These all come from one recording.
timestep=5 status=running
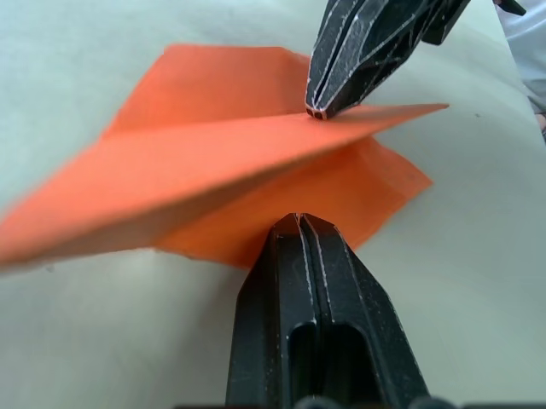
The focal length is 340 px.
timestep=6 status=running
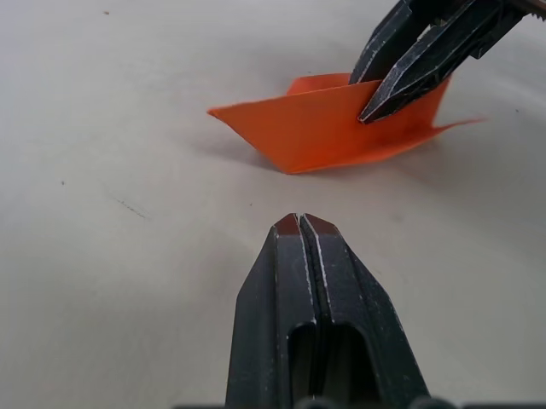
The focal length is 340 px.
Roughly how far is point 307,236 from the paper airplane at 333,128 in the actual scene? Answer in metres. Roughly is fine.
0.10 m
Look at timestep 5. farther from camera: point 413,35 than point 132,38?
Nope
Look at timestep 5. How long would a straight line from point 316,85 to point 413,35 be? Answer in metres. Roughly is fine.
0.03 m
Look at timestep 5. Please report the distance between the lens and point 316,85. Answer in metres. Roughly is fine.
0.10 m
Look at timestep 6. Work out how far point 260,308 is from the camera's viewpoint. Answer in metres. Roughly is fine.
0.06 m
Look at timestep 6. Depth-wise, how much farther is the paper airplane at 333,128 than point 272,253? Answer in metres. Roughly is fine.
0.09 m
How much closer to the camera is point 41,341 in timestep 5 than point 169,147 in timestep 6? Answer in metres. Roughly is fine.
0.10 m
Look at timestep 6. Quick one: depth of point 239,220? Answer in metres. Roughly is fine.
0.15 m
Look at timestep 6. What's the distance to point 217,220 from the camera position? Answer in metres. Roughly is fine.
0.15 m
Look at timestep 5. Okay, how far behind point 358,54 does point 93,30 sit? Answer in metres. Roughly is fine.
0.04 m
